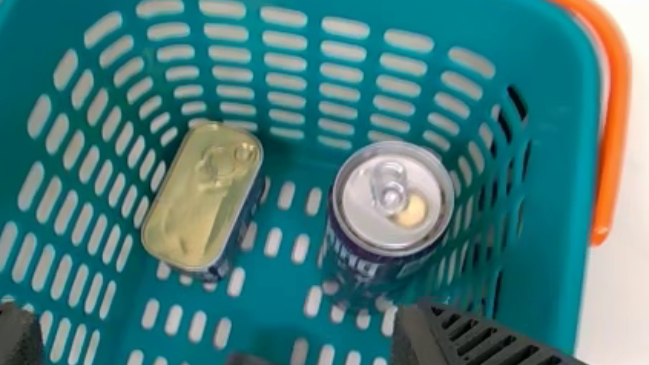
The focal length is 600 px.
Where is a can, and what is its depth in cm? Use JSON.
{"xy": [392, 194], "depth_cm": 27.6}
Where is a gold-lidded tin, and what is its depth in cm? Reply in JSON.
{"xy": [201, 212], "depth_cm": 39.1}
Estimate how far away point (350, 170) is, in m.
0.282
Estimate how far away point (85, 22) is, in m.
0.316
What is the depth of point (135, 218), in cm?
41.3
